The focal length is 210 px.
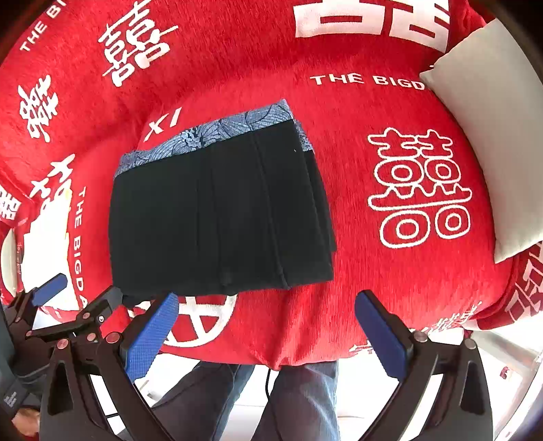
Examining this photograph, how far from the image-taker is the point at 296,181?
7.04 inches

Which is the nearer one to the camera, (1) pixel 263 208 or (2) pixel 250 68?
(1) pixel 263 208

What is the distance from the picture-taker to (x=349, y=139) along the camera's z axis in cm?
25.3

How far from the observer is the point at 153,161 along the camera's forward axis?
0.21 meters

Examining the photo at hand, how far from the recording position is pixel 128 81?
254 millimetres

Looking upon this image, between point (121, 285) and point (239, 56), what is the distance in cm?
38.4

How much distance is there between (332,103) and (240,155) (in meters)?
0.18

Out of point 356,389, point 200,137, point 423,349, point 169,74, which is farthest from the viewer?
point 356,389

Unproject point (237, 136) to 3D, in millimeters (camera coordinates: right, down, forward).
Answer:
(-34, -85, 197)

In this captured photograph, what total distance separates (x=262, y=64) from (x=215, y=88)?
0.319ft

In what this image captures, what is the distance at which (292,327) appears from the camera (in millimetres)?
227

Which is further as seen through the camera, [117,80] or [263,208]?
[117,80]

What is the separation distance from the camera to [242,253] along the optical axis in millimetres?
180

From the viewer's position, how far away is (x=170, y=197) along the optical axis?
0.20 metres

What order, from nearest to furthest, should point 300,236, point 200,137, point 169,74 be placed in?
point 300,236 < point 200,137 < point 169,74

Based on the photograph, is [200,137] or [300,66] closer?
[200,137]

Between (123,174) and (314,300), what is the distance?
288mm

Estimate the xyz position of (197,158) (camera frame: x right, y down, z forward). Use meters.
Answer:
(-0.078, -0.067, 0.206)

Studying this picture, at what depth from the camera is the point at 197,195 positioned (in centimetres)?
19.7

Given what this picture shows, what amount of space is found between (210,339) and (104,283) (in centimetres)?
22.5

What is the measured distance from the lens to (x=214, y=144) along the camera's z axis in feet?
0.68

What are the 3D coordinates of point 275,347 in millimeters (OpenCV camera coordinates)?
(6, 162, 233)

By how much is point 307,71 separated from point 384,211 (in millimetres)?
265
